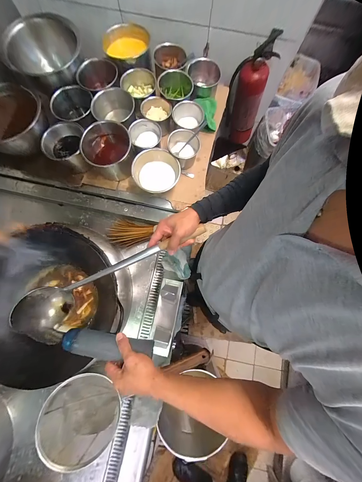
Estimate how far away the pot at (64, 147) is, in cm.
65.8
